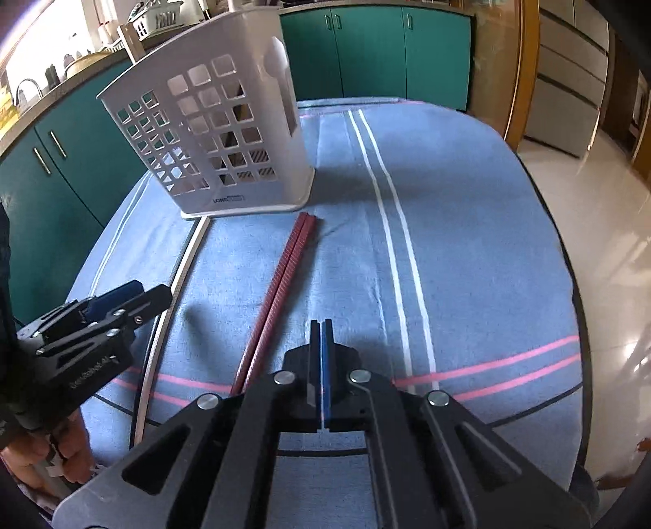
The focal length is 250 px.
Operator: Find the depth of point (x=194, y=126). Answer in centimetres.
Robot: ~14.2 centimetres
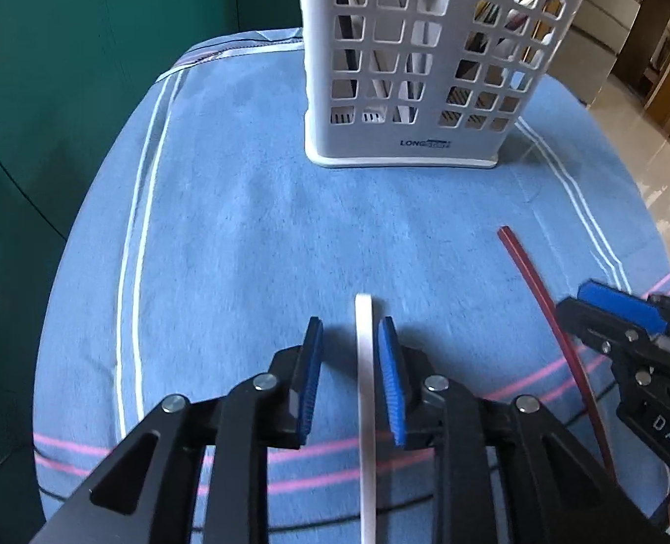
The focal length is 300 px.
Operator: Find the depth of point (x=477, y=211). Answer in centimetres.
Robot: ~16.6 centimetres
